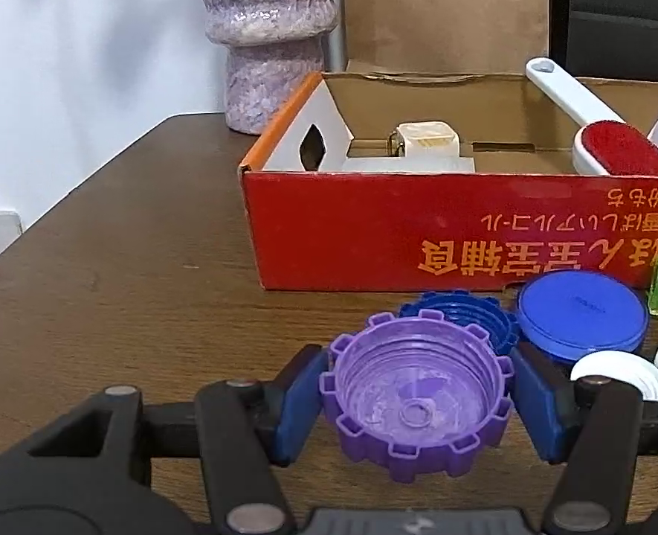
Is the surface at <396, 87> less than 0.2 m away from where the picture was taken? No
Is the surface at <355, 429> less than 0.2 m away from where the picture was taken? Yes
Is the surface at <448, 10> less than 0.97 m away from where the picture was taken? Yes
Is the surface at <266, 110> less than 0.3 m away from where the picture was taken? No
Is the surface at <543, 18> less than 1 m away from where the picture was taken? Yes
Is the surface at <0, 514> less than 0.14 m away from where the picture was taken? Yes
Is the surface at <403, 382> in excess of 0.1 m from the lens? Yes
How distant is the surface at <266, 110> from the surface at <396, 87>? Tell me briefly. ~0.139 m
